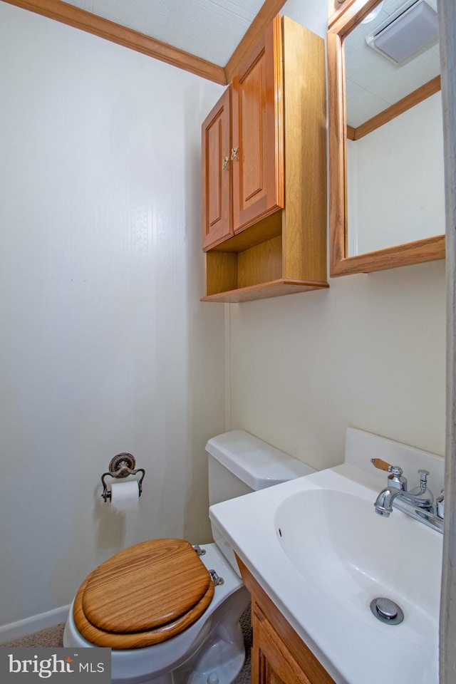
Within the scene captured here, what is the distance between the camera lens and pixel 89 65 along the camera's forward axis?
52.7 inches

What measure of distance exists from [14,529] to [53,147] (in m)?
1.55

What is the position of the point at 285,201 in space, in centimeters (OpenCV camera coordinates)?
(17, -42, 94)

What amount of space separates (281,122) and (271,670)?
132 centimetres

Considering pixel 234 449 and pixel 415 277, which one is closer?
pixel 415 277

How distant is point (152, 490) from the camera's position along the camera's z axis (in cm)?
147

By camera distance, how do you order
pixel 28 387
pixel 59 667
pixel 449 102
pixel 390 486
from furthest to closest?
1. pixel 28 387
2. pixel 59 667
3. pixel 390 486
4. pixel 449 102

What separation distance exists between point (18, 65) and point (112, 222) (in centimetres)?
66

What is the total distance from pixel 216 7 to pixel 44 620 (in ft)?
8.45

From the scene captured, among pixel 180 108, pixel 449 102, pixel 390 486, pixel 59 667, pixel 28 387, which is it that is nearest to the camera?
pixel 449 102

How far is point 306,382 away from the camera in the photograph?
1111mm

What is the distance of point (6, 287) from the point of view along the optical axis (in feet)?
3.99

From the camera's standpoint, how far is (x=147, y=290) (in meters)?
1.46

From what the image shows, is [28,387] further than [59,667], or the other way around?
[28,387]

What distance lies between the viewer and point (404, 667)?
15.1 inches

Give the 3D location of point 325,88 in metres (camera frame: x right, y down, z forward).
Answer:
(0.31, -0.82, 1.00)

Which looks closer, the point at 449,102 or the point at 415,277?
the point at 449,102

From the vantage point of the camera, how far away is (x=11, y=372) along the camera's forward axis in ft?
4.01

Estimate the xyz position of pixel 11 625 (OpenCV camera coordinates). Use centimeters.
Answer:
(-84, 110, 121)

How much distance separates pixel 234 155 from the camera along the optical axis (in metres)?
1.16

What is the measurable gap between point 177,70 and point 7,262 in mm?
1203

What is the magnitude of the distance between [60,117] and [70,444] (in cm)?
136

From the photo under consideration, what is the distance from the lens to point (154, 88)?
4.76ft
